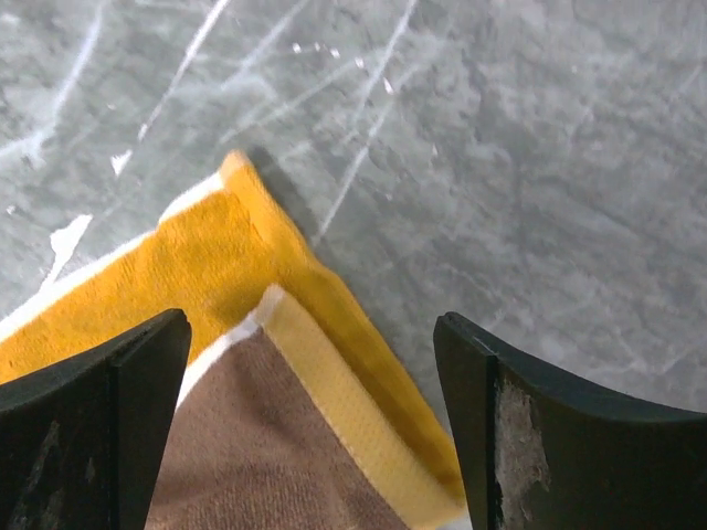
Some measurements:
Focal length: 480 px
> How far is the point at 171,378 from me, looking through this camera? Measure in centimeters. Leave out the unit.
13.0
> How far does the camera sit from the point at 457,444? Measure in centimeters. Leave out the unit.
12.2
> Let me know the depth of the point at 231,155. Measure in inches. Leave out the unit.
6.5
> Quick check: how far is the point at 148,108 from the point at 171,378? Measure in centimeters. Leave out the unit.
9.7
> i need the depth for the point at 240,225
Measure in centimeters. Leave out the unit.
16.6
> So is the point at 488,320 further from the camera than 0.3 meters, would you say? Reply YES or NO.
NO
